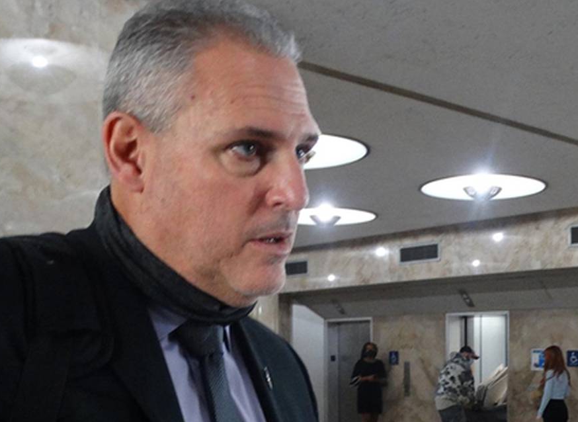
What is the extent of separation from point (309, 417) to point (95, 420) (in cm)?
57

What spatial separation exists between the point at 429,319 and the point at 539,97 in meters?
8.86

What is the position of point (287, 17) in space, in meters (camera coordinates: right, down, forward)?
(-0.01, -0.99, 4.27)

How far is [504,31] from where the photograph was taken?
4.48m

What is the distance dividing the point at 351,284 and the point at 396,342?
1.54m

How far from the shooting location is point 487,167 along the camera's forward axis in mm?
8248

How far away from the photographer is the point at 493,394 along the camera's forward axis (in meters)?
13.1

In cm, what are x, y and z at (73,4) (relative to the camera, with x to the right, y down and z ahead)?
(-88, -84, 334)

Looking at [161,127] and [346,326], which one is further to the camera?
[346,326]

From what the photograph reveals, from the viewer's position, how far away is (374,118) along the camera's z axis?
6386 millimetres

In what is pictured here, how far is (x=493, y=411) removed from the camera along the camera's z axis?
13.0 meters

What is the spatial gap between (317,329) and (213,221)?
15.1 m

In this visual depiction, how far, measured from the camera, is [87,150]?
3.26 meters

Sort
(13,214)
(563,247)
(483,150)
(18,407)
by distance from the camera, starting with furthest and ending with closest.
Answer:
(563,247) > (483,150) > (13,214) > (18,407)

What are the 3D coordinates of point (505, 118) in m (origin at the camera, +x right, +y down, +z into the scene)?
(1.64, -0.70, 6.33)

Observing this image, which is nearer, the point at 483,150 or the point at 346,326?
the point at 483,150

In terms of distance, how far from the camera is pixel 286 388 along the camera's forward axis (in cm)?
148

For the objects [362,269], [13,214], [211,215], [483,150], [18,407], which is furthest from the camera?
[362,269]

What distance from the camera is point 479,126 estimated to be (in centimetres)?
663

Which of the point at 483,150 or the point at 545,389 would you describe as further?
the point at 545,389

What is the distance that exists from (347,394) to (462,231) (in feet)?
15.4

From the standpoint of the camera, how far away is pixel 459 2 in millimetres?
4106

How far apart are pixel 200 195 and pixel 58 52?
226cm
